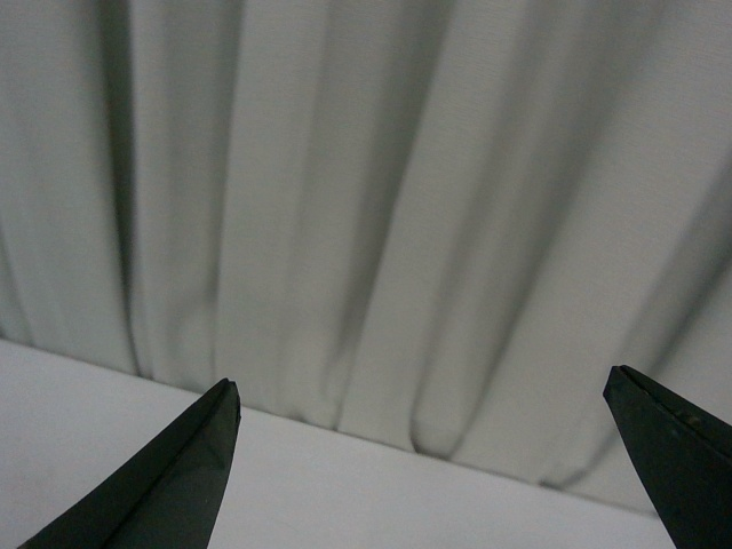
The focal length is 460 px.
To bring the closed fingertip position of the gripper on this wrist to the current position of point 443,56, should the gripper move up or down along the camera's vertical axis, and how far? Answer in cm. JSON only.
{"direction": "up", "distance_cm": 16.9}

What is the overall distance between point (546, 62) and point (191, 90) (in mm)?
264

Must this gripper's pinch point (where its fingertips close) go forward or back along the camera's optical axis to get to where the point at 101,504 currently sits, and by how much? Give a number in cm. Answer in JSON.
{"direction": "back", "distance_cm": 3.5}

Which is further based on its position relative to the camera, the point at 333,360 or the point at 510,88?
the point at 333,360

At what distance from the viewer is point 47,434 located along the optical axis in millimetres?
450

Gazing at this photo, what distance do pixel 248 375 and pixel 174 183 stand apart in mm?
210

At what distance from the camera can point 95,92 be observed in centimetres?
36.4

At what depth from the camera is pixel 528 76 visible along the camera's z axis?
310 mm

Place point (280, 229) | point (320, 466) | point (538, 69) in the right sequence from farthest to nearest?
point (320, 466) → point (280, 229) → point (538, 69)

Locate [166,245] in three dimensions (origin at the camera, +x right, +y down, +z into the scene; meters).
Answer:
(-0.186, -0.032, 0.422)

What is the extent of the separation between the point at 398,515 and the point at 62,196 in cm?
43.4

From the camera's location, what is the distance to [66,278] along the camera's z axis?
45.7 centimetres

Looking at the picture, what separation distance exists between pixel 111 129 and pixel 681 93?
428 mm

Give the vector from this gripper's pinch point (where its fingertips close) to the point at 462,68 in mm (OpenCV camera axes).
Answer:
(56, -164, 201)

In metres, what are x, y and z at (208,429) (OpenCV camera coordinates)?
(-0.029, 0.027, 0.083)

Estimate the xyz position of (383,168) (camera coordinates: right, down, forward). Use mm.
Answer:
(14, -88, 359)

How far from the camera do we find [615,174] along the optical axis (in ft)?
1.044

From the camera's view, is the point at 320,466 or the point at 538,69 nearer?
the point at 538,69

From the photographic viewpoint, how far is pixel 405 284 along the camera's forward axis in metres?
0.390

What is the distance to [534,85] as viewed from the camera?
0.314 meters

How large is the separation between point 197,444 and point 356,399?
1.341 feet

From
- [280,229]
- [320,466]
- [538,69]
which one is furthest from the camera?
[320,466]

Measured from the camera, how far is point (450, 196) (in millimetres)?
348

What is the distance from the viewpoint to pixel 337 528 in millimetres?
421

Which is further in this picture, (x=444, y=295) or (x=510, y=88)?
(x=444, y=295)

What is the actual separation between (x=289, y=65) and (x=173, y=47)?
95 millimetres

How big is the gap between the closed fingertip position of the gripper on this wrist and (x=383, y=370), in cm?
35.2
